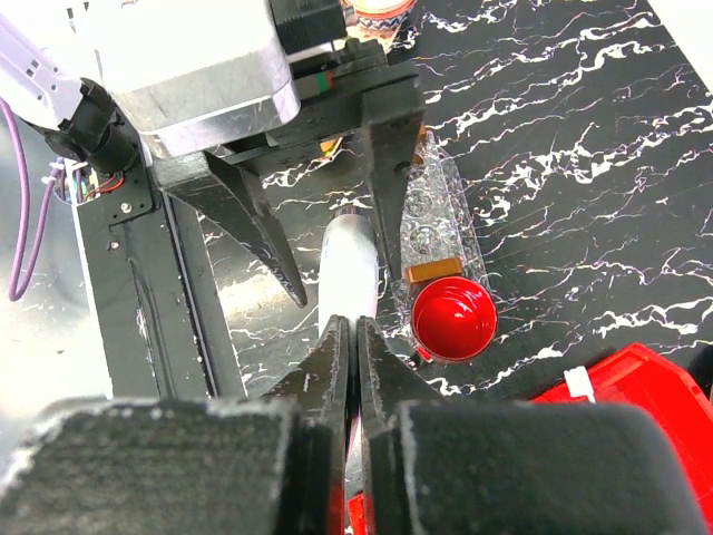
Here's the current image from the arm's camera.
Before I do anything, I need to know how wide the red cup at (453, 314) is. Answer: 0.086 metres
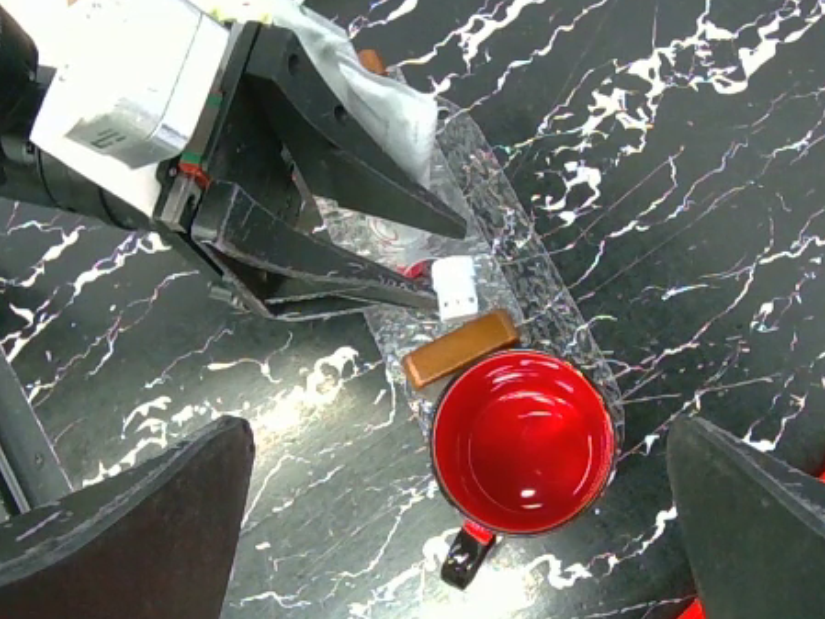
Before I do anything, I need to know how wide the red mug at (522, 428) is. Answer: 0.087 metres
